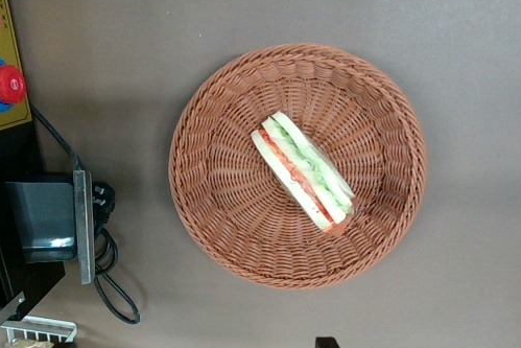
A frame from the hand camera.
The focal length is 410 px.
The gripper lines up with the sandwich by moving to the right.
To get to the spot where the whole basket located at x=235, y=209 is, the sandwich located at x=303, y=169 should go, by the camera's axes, 75 mm to the left, 41 mm down and 114 mm forward.
